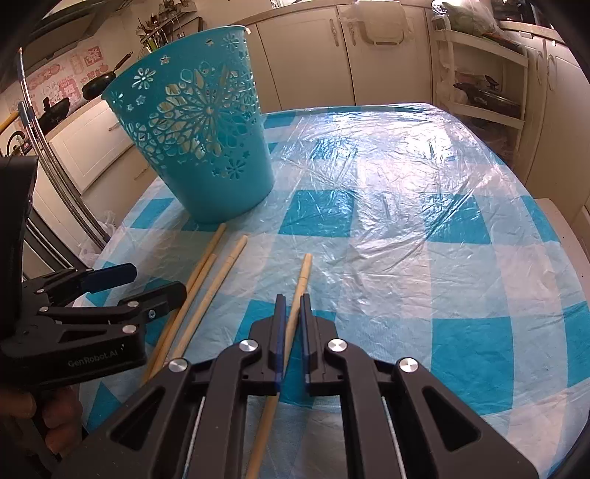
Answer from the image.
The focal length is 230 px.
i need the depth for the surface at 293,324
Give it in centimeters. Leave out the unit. 12.2
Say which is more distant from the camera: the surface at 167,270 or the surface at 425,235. surface at 167,270
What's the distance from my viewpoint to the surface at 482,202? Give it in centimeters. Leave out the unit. 14.2
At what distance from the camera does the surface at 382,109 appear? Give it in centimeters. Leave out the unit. 29.4
